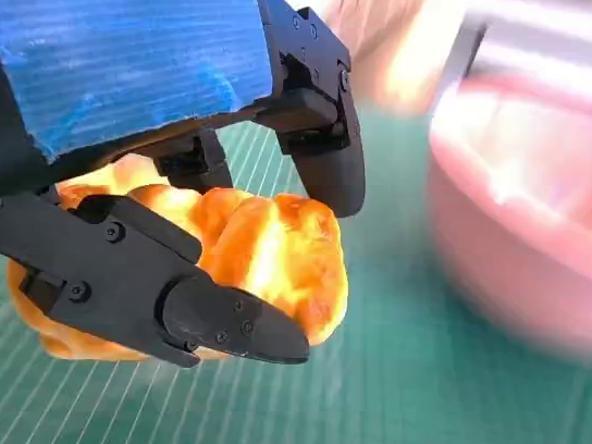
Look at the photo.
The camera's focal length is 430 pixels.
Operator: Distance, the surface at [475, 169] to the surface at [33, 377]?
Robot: The distance is about 0.222 meters.
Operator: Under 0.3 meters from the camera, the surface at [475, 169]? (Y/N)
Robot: Y
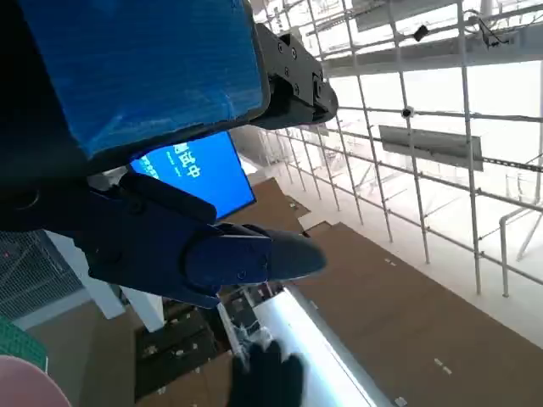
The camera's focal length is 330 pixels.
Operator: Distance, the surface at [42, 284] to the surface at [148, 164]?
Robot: The distance is about 0.578 meters.
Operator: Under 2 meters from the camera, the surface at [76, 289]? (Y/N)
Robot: Y
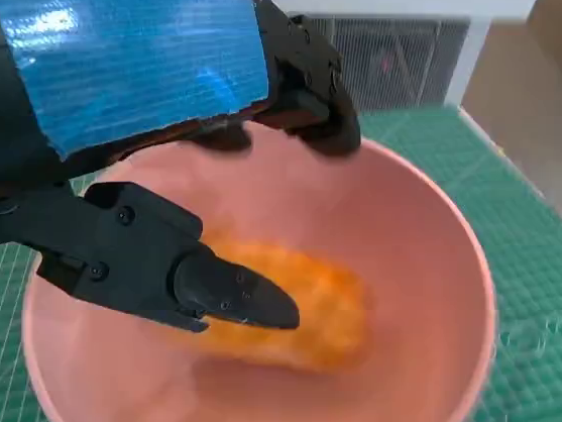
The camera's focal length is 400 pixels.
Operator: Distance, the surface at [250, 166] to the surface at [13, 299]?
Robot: The distance is about 0.184 meters.
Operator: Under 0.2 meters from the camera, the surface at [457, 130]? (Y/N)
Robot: N
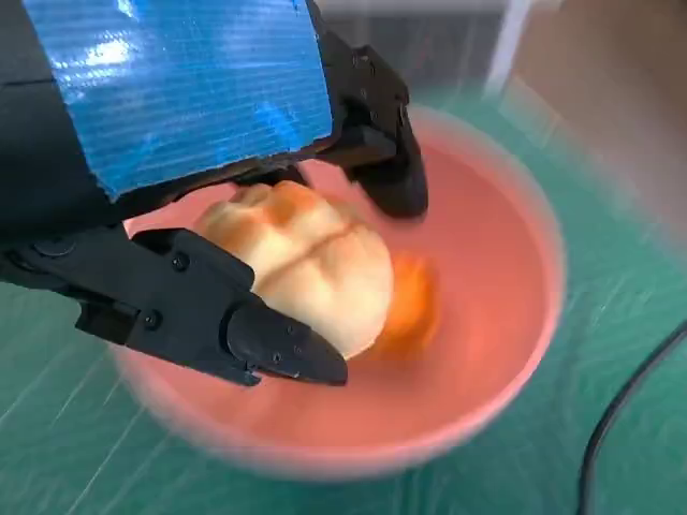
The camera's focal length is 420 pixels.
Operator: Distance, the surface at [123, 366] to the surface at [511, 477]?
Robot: The distance is about 0.227 meters.
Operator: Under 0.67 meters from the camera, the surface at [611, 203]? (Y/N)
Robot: Y
